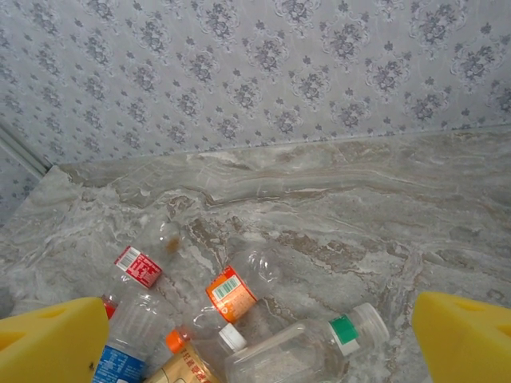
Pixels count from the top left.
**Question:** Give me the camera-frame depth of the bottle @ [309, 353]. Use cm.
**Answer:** The distance from the camera to the bottle @ [309, 353] is 34.1 cm.

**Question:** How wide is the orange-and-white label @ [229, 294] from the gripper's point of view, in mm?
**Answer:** From the image, the width of the orange-and-white label @ [229, 294] is estimated at 41 mm.

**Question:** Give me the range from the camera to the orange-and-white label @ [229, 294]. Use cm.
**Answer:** Looking through the camera, the orange-and-white label @ [229, 294] is about 35.3 cm away.

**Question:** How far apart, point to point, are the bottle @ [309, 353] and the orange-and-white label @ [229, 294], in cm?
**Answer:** A string stretched from the bottle @ [309, 353] to the orange-and-white label @ [229, 294] would measure 10.8 cm.

